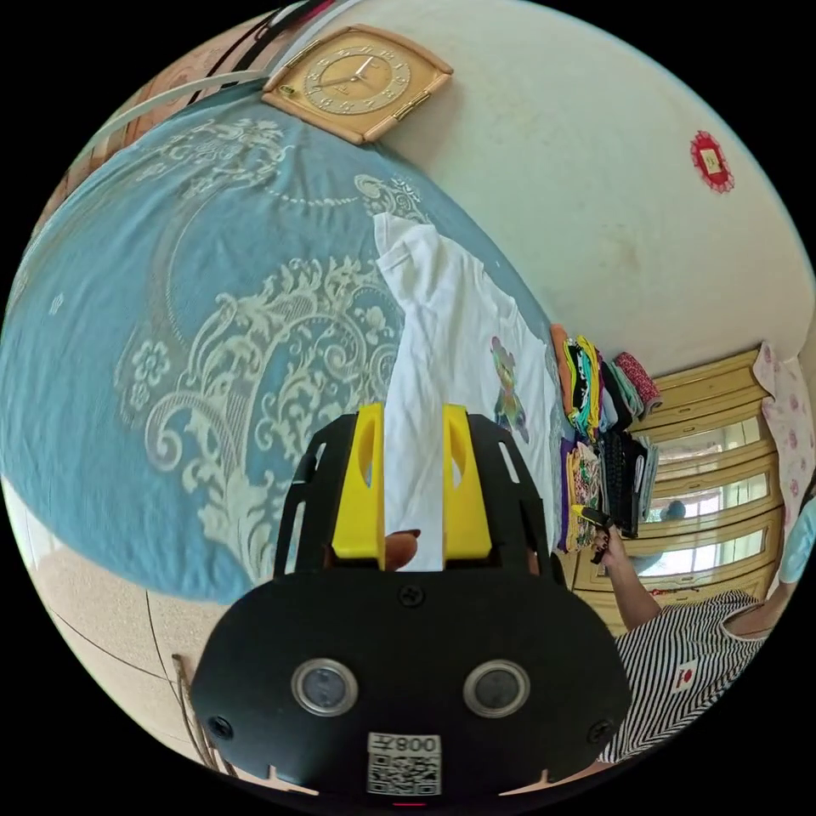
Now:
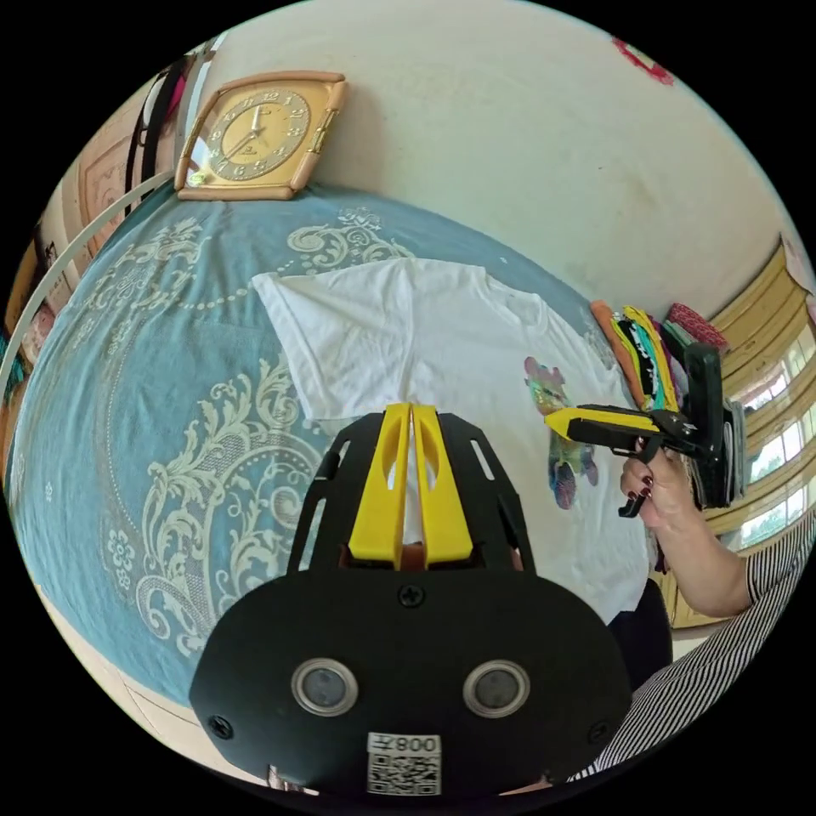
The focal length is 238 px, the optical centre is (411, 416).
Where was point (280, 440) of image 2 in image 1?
[338, 315]
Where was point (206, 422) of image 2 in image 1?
[283, 280]
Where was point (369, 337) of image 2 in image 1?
[401, 276]
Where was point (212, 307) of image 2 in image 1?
[295, 202]
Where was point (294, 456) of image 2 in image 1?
[346, 330]
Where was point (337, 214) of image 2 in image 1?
[391, 175]
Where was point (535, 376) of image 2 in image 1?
[497, 351]
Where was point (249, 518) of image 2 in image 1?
[306, 359]
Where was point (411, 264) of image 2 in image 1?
[437, 240]
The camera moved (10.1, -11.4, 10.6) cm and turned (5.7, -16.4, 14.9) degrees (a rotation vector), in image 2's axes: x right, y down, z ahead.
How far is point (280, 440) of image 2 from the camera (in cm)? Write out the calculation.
In image 1: (338, 315)
Lens distortion: too large to triangulate
Depth by eye ≈ 22.8 cm
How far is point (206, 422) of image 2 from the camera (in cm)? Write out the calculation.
In image 1: (283, 280)
Lens distortion: too large to triangulate
Depth by eye ≈ 20.2 cm
